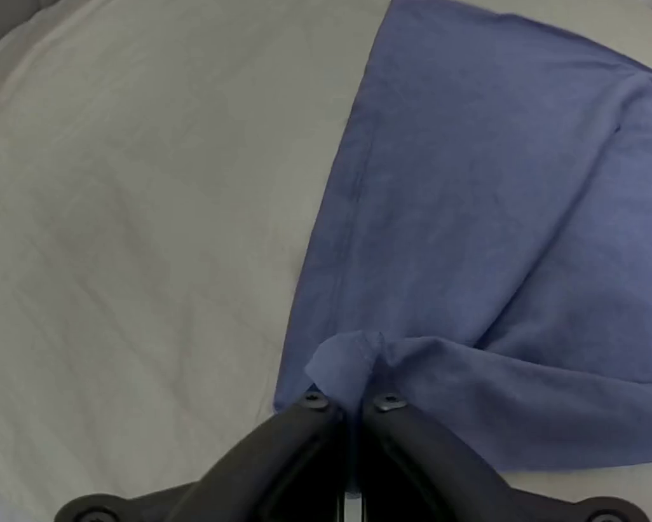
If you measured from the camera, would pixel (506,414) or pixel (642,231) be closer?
pixel (506,414)

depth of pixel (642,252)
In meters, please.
0.169

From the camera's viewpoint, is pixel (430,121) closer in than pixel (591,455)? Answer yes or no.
no

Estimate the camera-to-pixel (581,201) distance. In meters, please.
0.193

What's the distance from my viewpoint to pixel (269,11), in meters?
0.315

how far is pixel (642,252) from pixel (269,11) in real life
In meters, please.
0.398

